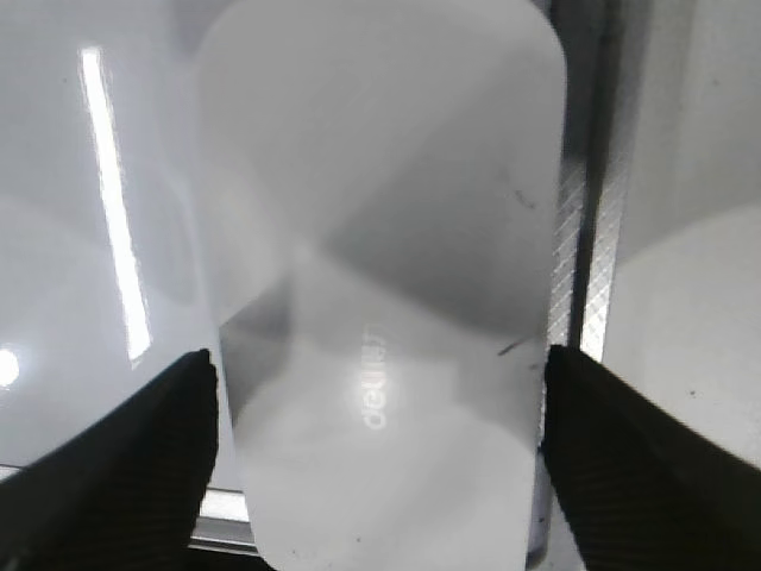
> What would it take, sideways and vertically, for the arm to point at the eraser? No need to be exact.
The move is 1mm to the right and 30mm up.
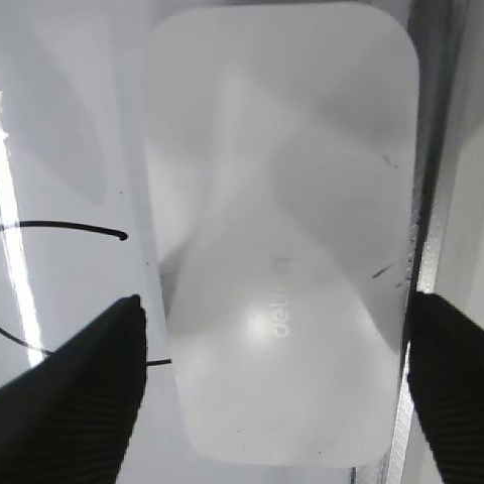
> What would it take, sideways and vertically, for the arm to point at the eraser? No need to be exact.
The move is 2mm to the right and 26mm up.
